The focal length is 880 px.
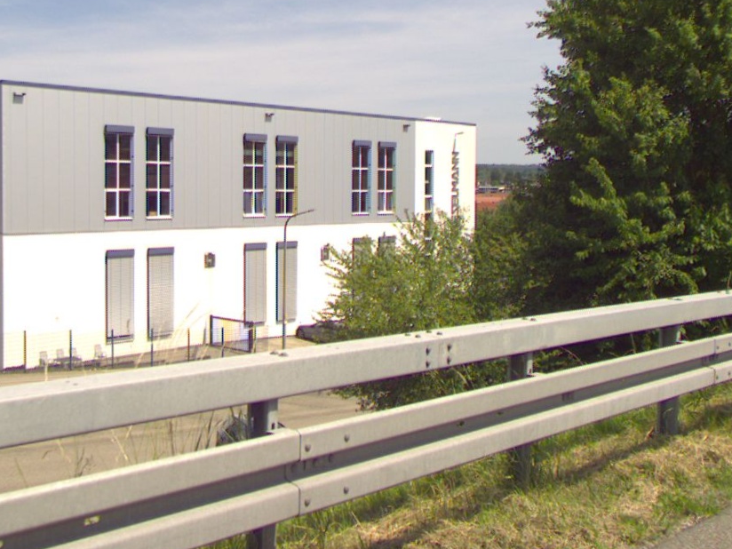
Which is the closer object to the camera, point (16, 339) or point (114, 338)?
point (16, 339)

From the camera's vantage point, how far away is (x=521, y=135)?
77.8ft

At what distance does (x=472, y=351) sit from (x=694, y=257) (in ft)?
16.0

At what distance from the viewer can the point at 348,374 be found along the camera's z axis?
21380 millimetres

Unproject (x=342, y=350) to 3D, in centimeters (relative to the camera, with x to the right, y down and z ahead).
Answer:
(-64, 179, 2212)

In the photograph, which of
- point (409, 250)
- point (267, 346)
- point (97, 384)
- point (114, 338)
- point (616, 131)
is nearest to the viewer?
point (616, 131)

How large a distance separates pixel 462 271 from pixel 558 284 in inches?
98.7

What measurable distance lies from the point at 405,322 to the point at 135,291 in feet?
113

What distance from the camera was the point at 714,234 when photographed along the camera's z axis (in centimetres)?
1984

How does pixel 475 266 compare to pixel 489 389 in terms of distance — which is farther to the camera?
pixel 475 266

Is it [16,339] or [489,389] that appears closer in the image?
[489,389]

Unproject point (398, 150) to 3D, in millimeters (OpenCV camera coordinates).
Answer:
(2348, -9251, 69744)

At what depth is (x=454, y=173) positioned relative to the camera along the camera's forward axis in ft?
248

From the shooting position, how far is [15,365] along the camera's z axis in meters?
45.3

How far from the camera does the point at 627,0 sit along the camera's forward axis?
21077mm

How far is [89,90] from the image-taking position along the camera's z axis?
4774 centimetres

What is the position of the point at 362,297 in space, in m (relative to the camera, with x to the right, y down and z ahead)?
(-0.15, 0.49, 20.27)

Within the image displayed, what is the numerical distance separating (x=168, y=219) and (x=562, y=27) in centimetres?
3334

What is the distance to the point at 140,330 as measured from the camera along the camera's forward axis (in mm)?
51650

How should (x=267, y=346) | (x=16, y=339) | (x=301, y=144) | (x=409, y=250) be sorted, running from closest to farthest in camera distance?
(x=409, y=250) → (x=16, y=339) → (x=267, y=346) → (x=301, y=144)

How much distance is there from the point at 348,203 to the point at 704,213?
45.6 meters

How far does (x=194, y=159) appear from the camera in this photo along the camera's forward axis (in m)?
54.1

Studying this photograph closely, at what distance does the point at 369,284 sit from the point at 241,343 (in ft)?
116
